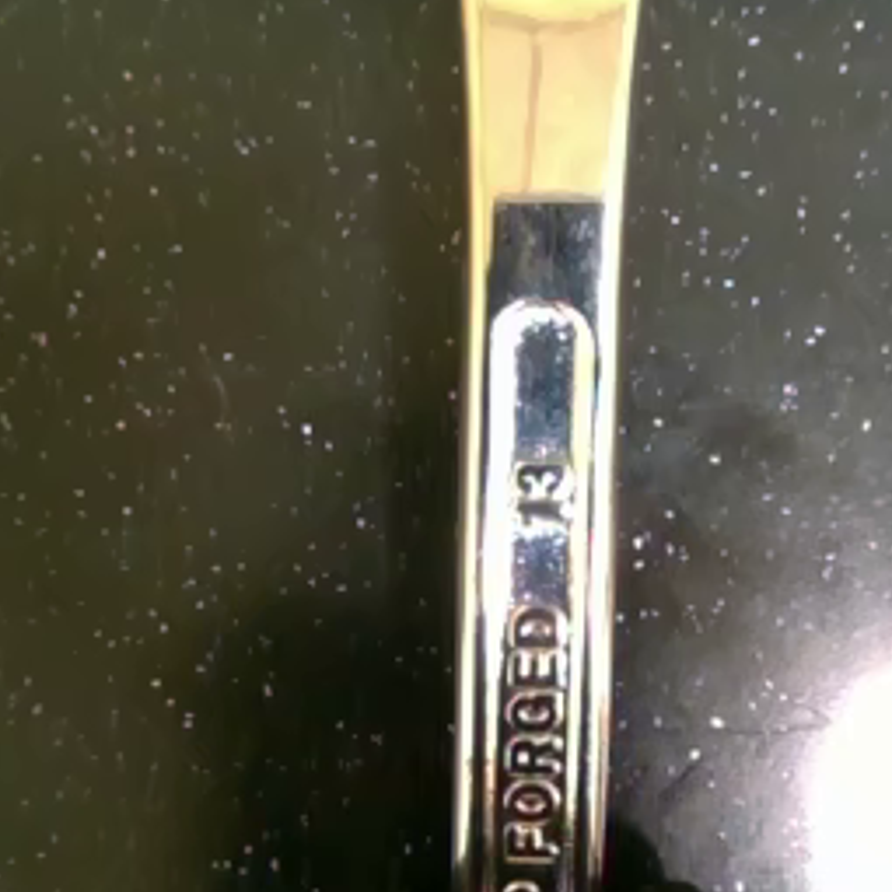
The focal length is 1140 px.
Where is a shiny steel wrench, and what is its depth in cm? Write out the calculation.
Location: (536, 620)
Edges: (463, 534), (610, 535)
Apparent span = √((610 - 463)² + (535 - 534)²) = 147 px
Physical span ≈ 1.1 cm
Distance from the camera = focal length × physical span / apparent span = 1140 × 1.1 / 147 = 8.5 cm
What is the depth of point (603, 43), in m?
0.092
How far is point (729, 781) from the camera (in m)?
0.100
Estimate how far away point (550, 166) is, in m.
0.089
